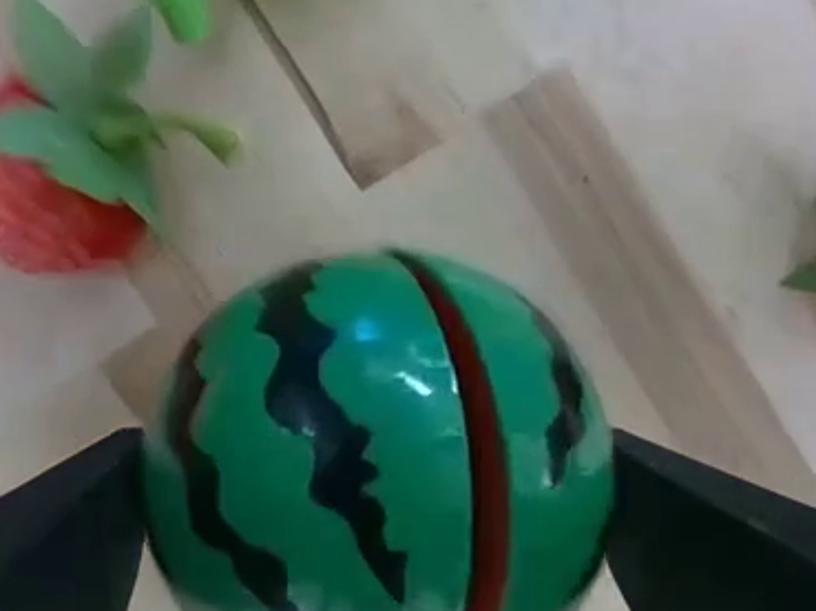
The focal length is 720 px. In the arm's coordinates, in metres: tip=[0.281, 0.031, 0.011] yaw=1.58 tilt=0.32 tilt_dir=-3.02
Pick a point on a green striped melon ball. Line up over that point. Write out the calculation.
Green striped melon ball: pixel (377, 483)
Where the gripper would land: (389, 454)
Error right in the picture ≈ -0.003 m
Error up in the picture ≈ 0.003 m
Picture right, in the arm's axes = (cos(yaw), sin(yaw)) = (cos(1.58), sin(1.58)) = (-0.009, 1.000)
Picture up, in the arm's axes = (-sin(yaw), cos(yaw)) = (-1.000, -0.009)
Move = error right × picture right + error up × picture up = -0.003 × (-0.009, 1.000) + 0.003 × (-1.000, -0.009) = (-0.003, -0.003) m
Target = tip + move = (0.281, 0.031) + (-0.003, -0.003) = (0.278, 0.028) m
Distance to move = √((-0.003)² + (-0.003)²) = 0.004 m
Lined up before moving (within 0.02 m)? 0.004 < 0.02, so yes
